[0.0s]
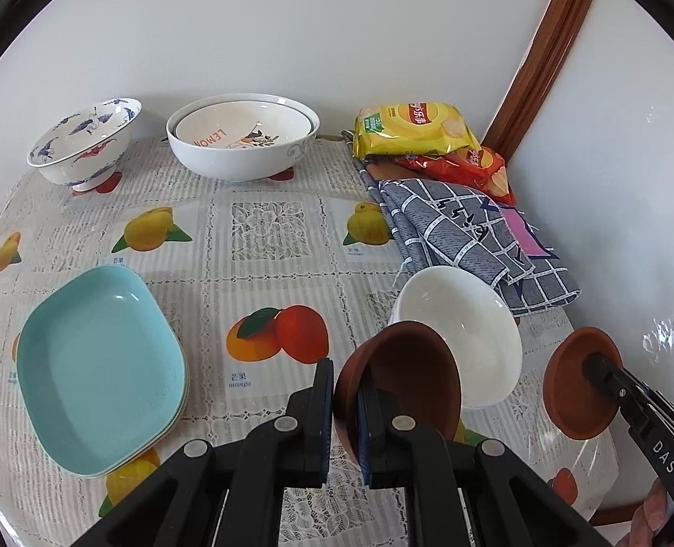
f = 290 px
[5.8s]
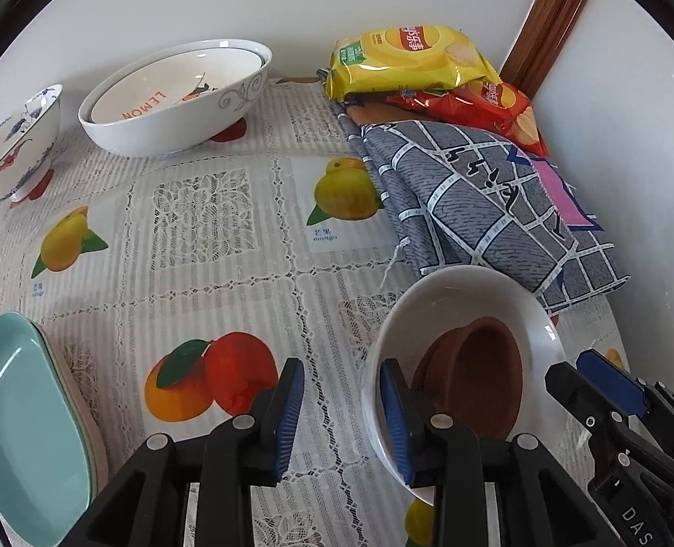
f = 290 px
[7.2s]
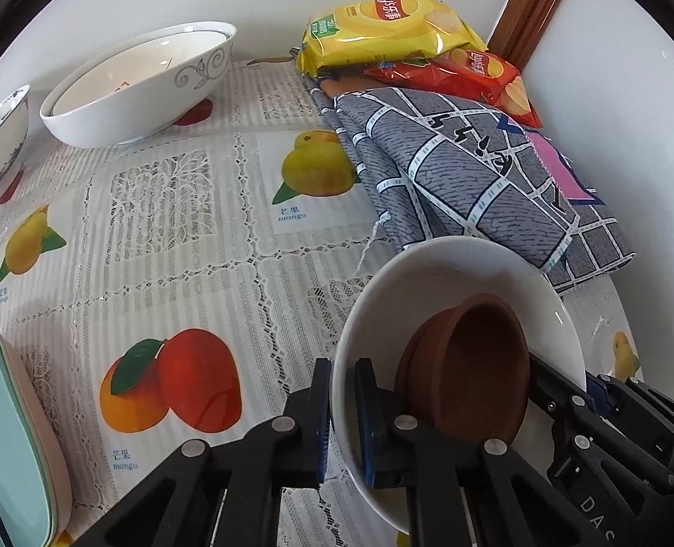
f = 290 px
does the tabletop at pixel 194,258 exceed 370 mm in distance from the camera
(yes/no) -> No
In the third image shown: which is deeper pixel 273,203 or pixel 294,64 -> pixel 294,64
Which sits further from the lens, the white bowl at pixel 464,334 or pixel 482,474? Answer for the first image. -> white bowl at pixel 464,334
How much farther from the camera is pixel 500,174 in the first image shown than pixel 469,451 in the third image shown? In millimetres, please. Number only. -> 331
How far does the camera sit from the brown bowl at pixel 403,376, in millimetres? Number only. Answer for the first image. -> 125
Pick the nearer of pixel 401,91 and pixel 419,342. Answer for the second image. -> pixel 419,342
